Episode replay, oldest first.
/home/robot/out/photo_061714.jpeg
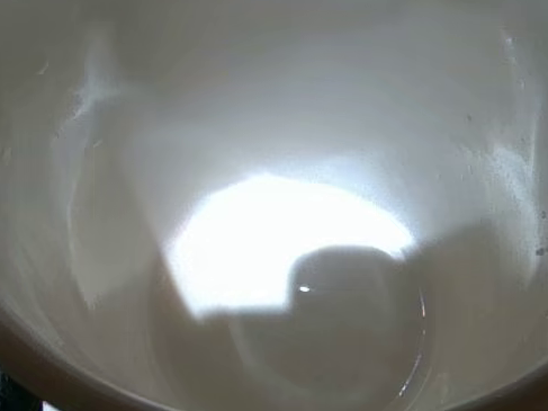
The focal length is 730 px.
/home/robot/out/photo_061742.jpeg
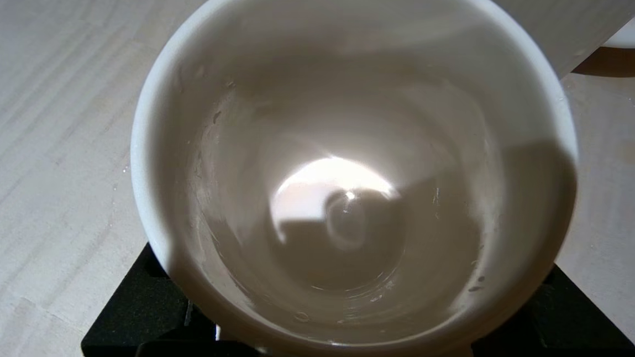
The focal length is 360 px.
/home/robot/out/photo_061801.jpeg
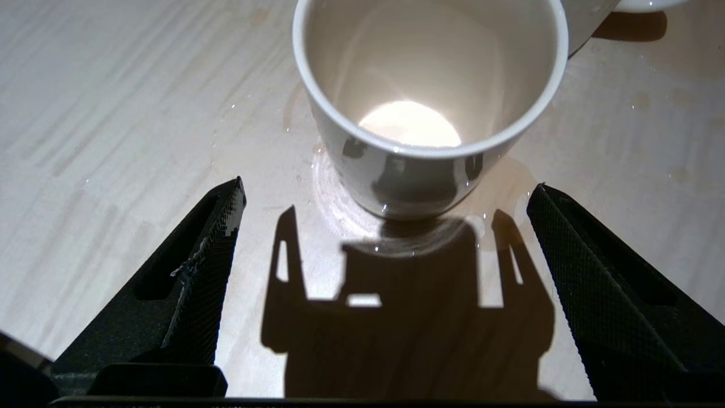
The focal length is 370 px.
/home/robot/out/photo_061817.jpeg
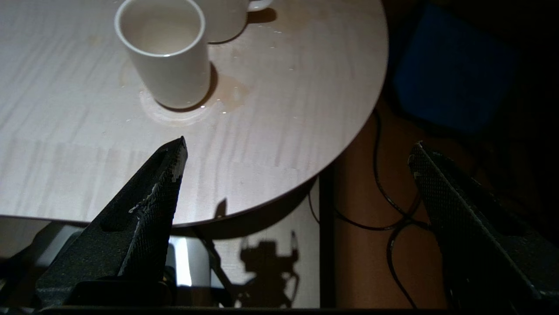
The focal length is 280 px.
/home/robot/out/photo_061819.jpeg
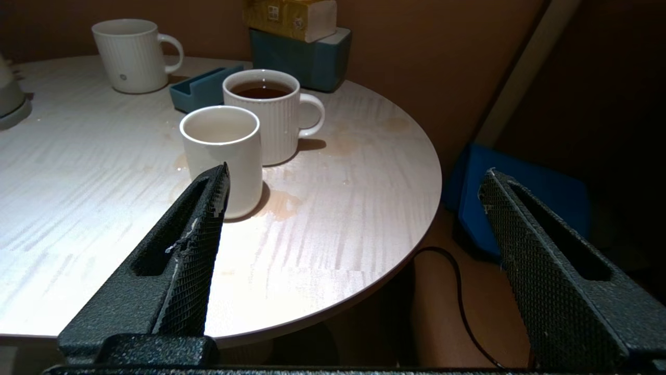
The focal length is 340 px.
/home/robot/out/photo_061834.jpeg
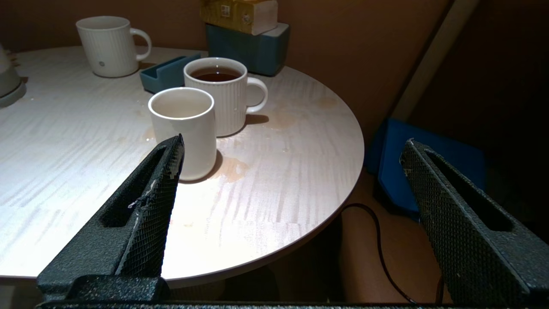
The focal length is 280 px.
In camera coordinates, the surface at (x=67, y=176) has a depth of 35.6 cm.
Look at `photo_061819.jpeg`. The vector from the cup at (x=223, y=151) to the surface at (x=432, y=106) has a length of 62.8 cm.
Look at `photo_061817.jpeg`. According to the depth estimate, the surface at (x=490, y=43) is 69.9 cm from the camera.
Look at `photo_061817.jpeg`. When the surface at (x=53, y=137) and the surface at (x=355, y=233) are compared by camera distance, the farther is the surface at (x=355, y=233).
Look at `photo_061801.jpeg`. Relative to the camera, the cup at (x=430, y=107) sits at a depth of 18.4 cm.
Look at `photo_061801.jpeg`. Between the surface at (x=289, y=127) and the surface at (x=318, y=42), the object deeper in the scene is the surface at (x=289, y=127).
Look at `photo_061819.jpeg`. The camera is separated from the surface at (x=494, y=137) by 81.5 cm.
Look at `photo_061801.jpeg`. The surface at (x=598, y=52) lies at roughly 20.0 cm from the camera.
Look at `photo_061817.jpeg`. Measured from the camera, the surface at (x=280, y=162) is 31.3 cm away.
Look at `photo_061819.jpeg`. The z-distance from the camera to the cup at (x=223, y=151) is 28.8 cm.
